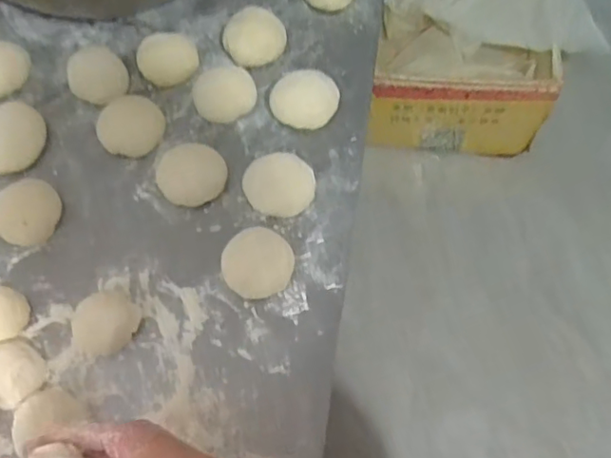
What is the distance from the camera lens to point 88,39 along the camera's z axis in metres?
0.687

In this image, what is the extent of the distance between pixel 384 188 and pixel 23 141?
1.030m

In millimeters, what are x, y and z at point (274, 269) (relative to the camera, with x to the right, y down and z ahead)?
(-29, 37, 536)

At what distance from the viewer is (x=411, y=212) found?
152.4 cm

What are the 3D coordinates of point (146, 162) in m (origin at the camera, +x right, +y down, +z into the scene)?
(-0.166, -0.070, 0.606)

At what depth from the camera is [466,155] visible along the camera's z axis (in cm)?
150.3

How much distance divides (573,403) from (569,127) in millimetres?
686

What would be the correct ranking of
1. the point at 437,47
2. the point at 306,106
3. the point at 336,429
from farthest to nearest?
the point at 437,47, the point at 336,429, the point at 306,106

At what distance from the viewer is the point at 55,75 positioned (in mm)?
655

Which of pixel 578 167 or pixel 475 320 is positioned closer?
pixel 475 320

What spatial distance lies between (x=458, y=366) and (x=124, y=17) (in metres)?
0.987

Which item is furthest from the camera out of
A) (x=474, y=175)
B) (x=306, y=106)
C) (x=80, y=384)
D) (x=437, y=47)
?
(x=474, y=175)

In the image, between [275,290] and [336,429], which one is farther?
[336,429]

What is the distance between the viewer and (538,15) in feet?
4.622

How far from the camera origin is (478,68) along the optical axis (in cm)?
137.6

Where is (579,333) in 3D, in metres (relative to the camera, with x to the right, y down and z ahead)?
(0.610, 0.235, 1.345)

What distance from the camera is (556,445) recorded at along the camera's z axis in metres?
1.261

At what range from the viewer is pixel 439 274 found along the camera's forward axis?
4.474 ft

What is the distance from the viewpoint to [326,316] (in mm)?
540

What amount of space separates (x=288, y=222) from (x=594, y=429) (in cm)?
102.7

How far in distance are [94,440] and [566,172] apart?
1.460 m

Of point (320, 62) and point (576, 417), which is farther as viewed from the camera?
point (576, 417)

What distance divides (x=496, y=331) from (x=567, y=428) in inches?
9.48
